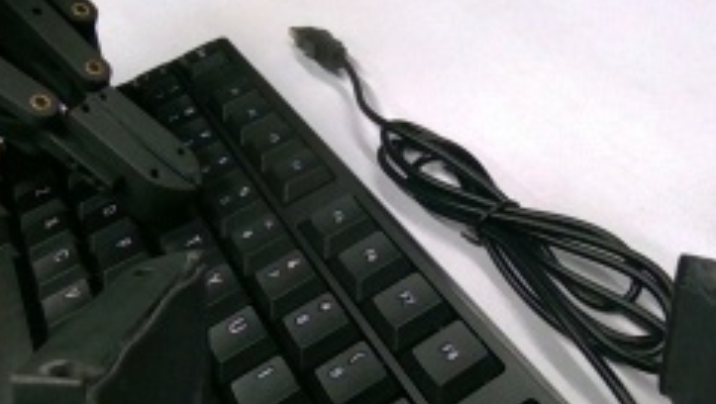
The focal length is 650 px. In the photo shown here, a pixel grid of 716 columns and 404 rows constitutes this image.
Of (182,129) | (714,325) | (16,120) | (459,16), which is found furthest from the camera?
(459,16)

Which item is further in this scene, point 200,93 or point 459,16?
point 459,16

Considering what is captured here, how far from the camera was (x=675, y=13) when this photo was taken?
0.271 meters

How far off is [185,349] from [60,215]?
0.156 meters

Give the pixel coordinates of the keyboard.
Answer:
(337, 360)

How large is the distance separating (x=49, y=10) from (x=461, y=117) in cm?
14.6

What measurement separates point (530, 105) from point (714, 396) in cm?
17.6

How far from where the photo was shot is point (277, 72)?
11.69 inches

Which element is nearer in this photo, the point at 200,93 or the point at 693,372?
the point at 693,372

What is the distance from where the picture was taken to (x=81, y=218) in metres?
0.218

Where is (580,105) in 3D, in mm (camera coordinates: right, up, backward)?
(82, 35, -239)

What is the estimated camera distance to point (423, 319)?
158 mm

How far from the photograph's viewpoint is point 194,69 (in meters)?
0.270

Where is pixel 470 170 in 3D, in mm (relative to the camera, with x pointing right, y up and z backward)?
(37, 10, -211)

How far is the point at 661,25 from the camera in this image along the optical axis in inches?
10.47

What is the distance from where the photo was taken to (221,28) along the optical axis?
338 mm

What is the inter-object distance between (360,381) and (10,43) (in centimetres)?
15.9

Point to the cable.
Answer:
(530, 253)

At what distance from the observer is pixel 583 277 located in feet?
0.572
